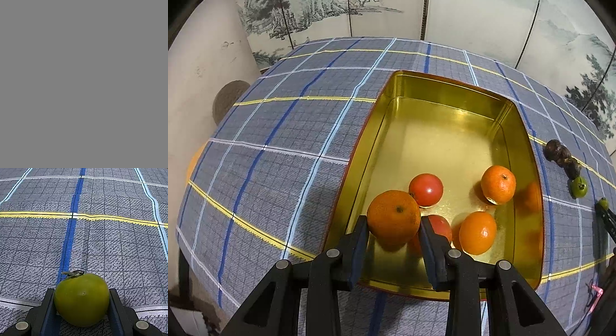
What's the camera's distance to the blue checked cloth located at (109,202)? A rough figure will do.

~0.21 m

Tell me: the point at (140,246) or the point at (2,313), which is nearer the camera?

The point at (2,313)

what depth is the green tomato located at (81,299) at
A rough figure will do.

~0.10 m

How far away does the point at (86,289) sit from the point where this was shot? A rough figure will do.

~0.10 m

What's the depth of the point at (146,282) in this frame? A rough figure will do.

~0.14 m

